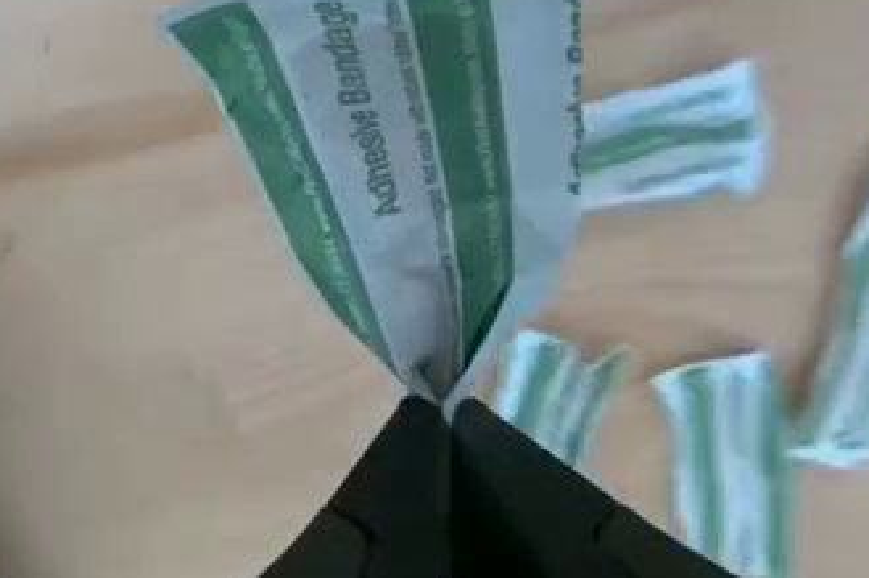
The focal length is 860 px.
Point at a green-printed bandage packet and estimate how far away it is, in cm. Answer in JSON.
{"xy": [392, 62], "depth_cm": 9.6}
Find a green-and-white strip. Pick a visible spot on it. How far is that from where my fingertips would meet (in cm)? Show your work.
Where the fingertips would meet: at (435, 428), depth ≈ 11.0 cm
Green-and-white strip: at (722, 397), depth ≈ 21.1 cm
Forward = object depth - fingertip depth = 21.1 - 11.0 = 10.1 cm
Right of the fingertips ≈ 8.0 cm
Down from the fingertips ≈ 1.0 cm
Distance = √(forward² + right² + down²) = √(10.1² + 8.0² + 1.0²) = 12.9 cm
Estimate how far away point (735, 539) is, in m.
0.230
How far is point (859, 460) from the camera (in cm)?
22.0
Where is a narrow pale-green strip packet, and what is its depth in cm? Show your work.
Location: (674, 135)
Edges: (668, 84), (679, 197)
Apparent size = √((679 - 668)² + (197 - 84)²) = 114 px
Real size ≈ 2.5 cm
Depth = focal length · real size / apparent size = 860 · 2.5 / 114 = 18.9 cm
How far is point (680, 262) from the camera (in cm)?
19.5
